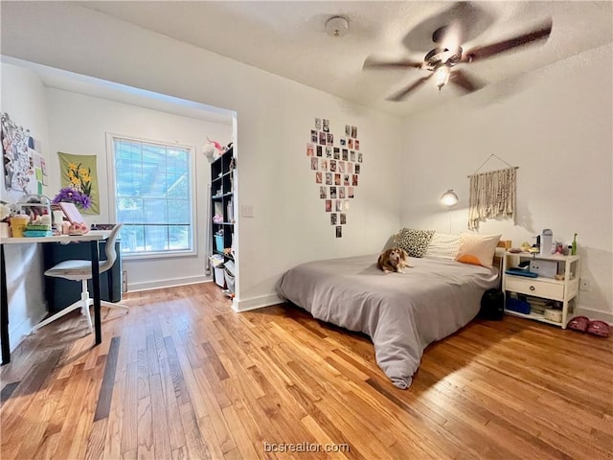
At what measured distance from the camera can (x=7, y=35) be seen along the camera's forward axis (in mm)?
1698

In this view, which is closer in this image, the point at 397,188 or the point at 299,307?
the point at 299,307

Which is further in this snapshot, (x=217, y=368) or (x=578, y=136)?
(x=578, y=136)

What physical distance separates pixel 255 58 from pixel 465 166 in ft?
9.20

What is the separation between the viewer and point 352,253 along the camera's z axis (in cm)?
356

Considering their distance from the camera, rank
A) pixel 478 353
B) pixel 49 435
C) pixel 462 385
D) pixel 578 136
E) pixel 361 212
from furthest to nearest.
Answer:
1. pixel 361 212
2. pixel 578 136
3. pixel 478 353
4. pixel 462 385
5. pixel 49 435

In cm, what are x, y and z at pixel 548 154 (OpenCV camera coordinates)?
(249, -77, 262)

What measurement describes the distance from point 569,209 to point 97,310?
4298mm

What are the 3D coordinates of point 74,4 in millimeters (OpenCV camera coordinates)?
(-1671, -1622, 1834)

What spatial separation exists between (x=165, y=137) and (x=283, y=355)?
3.46 m

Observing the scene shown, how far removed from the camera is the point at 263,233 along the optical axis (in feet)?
9.24

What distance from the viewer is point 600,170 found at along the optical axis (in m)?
2.34

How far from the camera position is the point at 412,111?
12.4 ft

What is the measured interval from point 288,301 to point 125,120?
10.6ft

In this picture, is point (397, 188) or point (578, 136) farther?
point (397, 188)

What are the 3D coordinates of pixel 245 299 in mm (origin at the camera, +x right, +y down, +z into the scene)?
(-649, 740, 2719)

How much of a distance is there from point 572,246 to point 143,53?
4218 millimetres

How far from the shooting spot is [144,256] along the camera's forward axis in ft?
11.6

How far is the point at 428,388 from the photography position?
1477 millimetres

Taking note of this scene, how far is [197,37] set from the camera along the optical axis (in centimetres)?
221

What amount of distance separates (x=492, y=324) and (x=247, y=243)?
2503 mm

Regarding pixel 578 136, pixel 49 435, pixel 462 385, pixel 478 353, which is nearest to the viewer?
pixel 49 435

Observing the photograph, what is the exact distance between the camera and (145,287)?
11.6 ft
